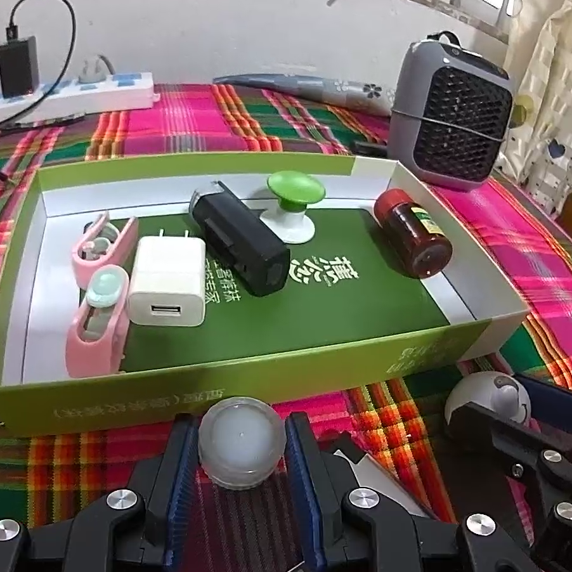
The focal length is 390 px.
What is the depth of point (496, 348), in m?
0.18
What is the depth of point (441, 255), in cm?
19.9
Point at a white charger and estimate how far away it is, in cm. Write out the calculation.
Pixel: (169, 266)
Endpoints: (130, 280), (205, 280)
Span in pixels = 205 - 130 = 75 px
True span: about 3.1 cm
Distance from the camera = focal length * true span / span in pixels = 390 * 3.1 / 75 = 16.1 cm
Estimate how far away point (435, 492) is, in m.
0.13
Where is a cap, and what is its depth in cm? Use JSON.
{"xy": [395, 196], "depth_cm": 21.8}
